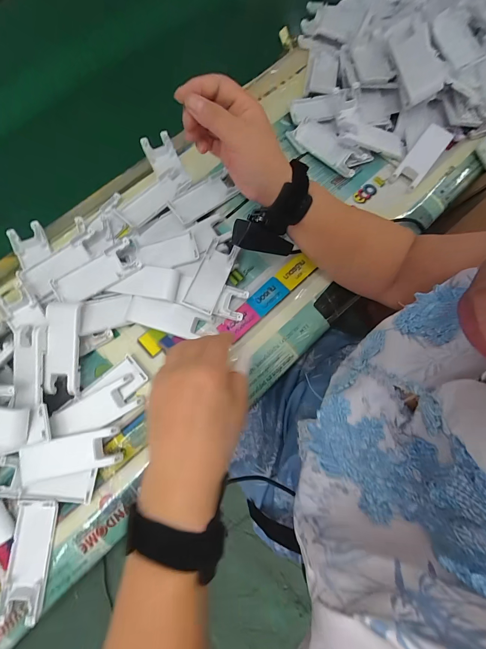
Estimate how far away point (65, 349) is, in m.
0.33
